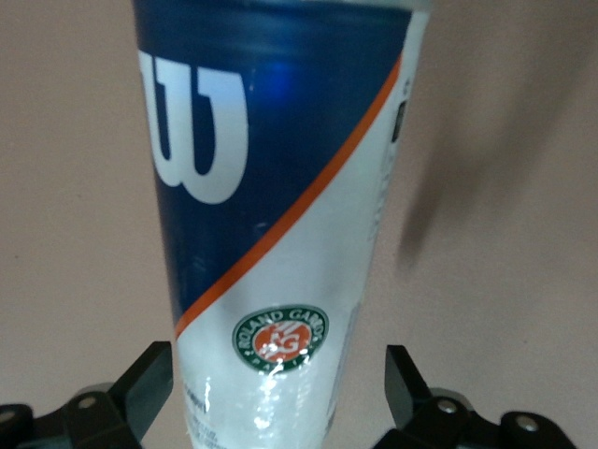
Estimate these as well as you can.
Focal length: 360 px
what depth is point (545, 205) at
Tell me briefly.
Roughly 151 millimeters from the viewpoint.
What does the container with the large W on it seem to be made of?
It seems to be made of smooth, shiny plastic.
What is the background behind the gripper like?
It is a plain beige surface with a soft shadow on it.
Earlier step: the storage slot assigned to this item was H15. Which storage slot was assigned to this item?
The assigned storage slot was H15.
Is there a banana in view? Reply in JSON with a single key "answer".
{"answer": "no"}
